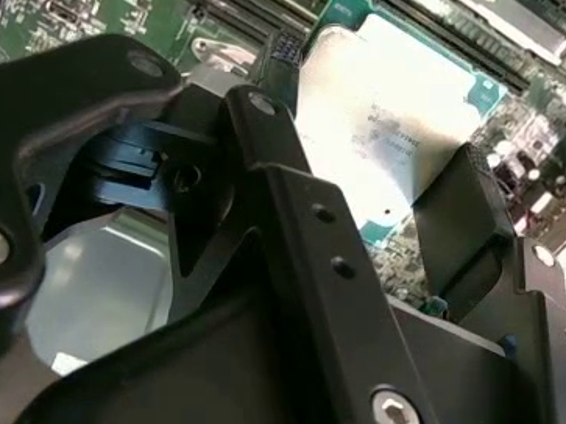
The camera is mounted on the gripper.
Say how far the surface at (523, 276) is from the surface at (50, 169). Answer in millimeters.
~84 millimetres
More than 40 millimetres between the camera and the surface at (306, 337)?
Yes
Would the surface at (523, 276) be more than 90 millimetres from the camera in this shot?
Yes
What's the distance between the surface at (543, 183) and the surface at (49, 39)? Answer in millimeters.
~268 millimetres
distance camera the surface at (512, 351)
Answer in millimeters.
~97 millimetres
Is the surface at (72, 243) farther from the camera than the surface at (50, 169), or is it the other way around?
The surface at (72, 243)
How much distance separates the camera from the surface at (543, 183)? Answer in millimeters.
~335 millimetres
